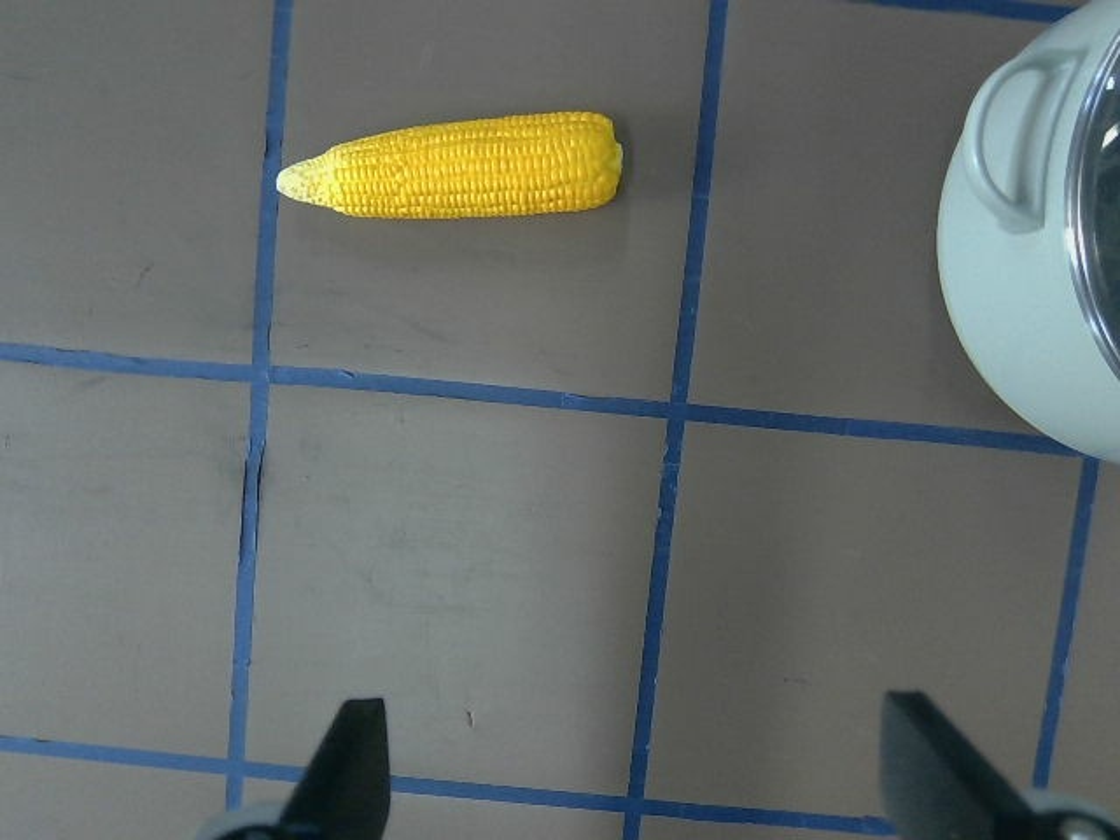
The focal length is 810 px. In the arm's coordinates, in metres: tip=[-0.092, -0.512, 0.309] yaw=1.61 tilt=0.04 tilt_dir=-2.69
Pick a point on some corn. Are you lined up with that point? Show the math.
Corn: pixel (531, 165)
Where the gripper would land: (594, 484)
Gap right in the picture: about -0.032 m
Gap up in the picture: about 0.168 m
Picture right, in the arm's axes = (cos(yaw), sin(yaw)) = (cos(1.61), sin(1.61)) = (-0.039, 0.999)
Picture up, in the arm's axes = (-sin(yaw), cos(yaw)) = (-0.999, -0.039)
Move = gap right * picture right + gap up * picture up = -0.032 * (-0.039, 0.999) + 0.168 * (-0.999, -0.039) = (-0.167, -0.039) m
Target = tip + move = (-0.092, -0.512) + (-0.167, -0.039) = (-0.259, -0.551) m
Distance to move = sqrt((-0.167)^2 + (-0.039)^2) = 0.171 m
Lined up (within 0.02 m)? 0.171 >= 0.02, so no
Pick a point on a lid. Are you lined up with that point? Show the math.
Lid: pixel (1094, 165)
Where the gripper would land: (594, 484)
Gap right in the picture: about 0.194 m
Gap up in the picture: about 0.146 m
Picture right, in the arm's axes = (cos(yaw), sin(yaw)) = (cos(1.61), sin(1.61)) = (-0.039, 0.999)
Picture up, in the arm's axes = (-sin(yaw), cos(yaw)) = (-0.999, -0.039)
Move = gap right * picture right + gap up * picture up = 0.194 * (-0.039, 0.999) + 0.146 * (-0.999, -0.039) = (-0.153, 0.188) m
Target = tip + move = (-0.092, -0.512) + (-0.153, 0.188) = (-0.245, -0.324) m
Distance to move = sqrt((-0.153)^2 + 0.188^2) = 0.242 m
Lined up (within 0.02 m)? 0.242 >= 0.02, so no
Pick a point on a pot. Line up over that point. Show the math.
Pot: pixel (1028, 226)
Where the gripper would land: (594, 484)
Gap right in the picture: about 0.177 m
Gap up in the picture: about 0.124 m
Picture right, in the arm's axes = (cos(yaw), sin(yaw)) = (cos(1.61), sin(1.61)) = (-0.039, 0.999)
Picture up, in the arm's axes = (-sin(yaw), cos(yaw)) = (-0.999, -0.039)
Move = gap right * picture right + gap up * picture up = 0.177 * (-0.039, 0.999) + 0.124 * (-0.999, -0.039) = (-0.131, 0.172) m
Target = tip + move = (-0.092, -0.512) + (-0.131, 0.172) = (-0.223, -0.340) m
Distance to move = sqrt((-0.131)^2 + 0.172^2) = 0.216 m
Lined up before the move (within 0.02 m)? 0.216 >= 0.02, so no
